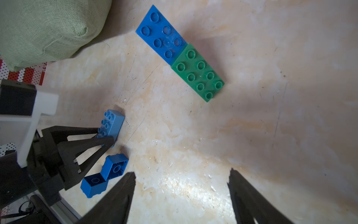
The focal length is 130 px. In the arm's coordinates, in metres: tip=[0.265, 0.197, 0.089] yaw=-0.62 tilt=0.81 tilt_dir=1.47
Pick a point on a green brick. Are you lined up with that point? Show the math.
Green brick: at (199, 73)
Going straight down, the gripper lands at: (209, 164)
Error right in the picture: about 0.004 m
Error up in the picture: about 0.101 m
Picture right, in the arm's axes = (cos(yaw), sin(yaw)) = (cos(-0.62), sin(-0.62)) = (0.814, -0.581)
Picture up, in the arm's axes = (-sin(yaw), cos(yaw)) = (0.581, 0.814)
Move = error right * picture right + error up * picture up = 0.004 * (0.814, -0.581) + 0.101 * (0.581, 0.814) = (0.062, 0.080) m
New position = tip + move = (0.265, 0.197) + (0.062, 0.080) = (0.327, 0.277) m
Distance to move = sqrt(0.062^2 + 0.080^2) = 0.101 m
Lined up (within 0.02 m)? 0.101 >= 0.02, so no
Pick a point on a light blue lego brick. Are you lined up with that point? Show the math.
Light blue lego brick: at (112, 124)
Going straight down, the gripper lands at: (209, 164)
Error right in the picture: about -0.177 m
Error up in the picture: about 0.055 m
Picture right, in the arm's axes = (cos(yaw), sin(yaw)) = (cos(-0.62), sin(-0.62)) = (0.814, -0.581)
Picture up, in the arm's axes = (-sin(yaw), cos(yaw)) = (0.581, 0.814)
Move = error right * picture right + error up * picture up = -0.177 * (0.814, -0.581) + 0.055 * (0.581, 0.814) = (-0.112, 0.148) m
New position = tip + move = (0.265, 0.197) + (-0.112, 0.148) = (0.153, 0.345) m
Distance to move = sqrt((-0.112)^2 + 0.148^2) = 0.186 m
Lined up (within 0.02 m)? 0.186 >= 0.02, so no
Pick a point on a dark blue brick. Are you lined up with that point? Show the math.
Dark blue brick: at (162, 36)
Going straight down, the gripper lands at: (209, 164)
Error right in the picture: about -0.028 m
Error up in the picture: about 0.136 m
Picture right, in the arm's axes = (cos(yaw), sin(yaw)) = (cos(-0.62), sin(-0.62)) = (0.814, -0.581)
Picture up, in the arm's axes = (-sin(yaw), cos(yaw)) = (0.581, 0.814)
Move = error right * picture right + error up * picture up = -0.028 * (0.814, -0.581) + 0.136 * (0.581, 0.814) = (0.056, 0.127) m
New position = tip + move = (0.265, 0.197) + (0.056, 0.127) = (0.321, 0.324) m
Distance to move = sqrt(0.056^2 + 0.127^2) = 0.139 m
Lined up (within 0.02 m)? 0.139 >= 0.02, so no
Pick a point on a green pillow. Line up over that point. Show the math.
Green pillow: at (48, 29)
Going straight down, the gripper lands at: (209, 164)
Error right in the picture: about -0.259 m
Error up in the picture: about 0.211 m
Picture right, in the arm's axes = (cos(yaw), sin(yaw)) = (cos(-0.62), sin(-0.62)) = (0.814, -0.581)
Picture up, in the arm's axes = (-sin(yaw), cos(yaw)) = (0.581, 0.814)
Move = error right * picture right + error up * picture up = -0.259 * (0.814, -0.581) + 0.211 * (0.581, 0.814) = (-0.088, 0.322) m
New position = tip + move = (0.265, 0.197) + (-0.088, 0.322) = (0.177, 0.519) m
Distance to move = sqrt((-0.088)^2 + 0.322^2) = 0.334 m
Already lined up (within 0.02 m)? 0.334 >= 0.02, so no
